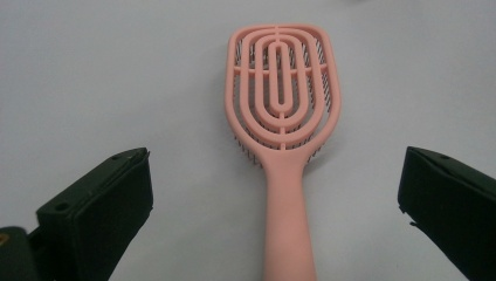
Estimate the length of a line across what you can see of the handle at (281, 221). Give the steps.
True size ≈ 2.2 cm
Edge pixels: (266, 221), (307, 221)
Apparent size = 307 − 266 = 41 px
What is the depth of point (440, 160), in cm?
7.5
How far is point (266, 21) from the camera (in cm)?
24.9
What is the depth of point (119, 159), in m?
0.08
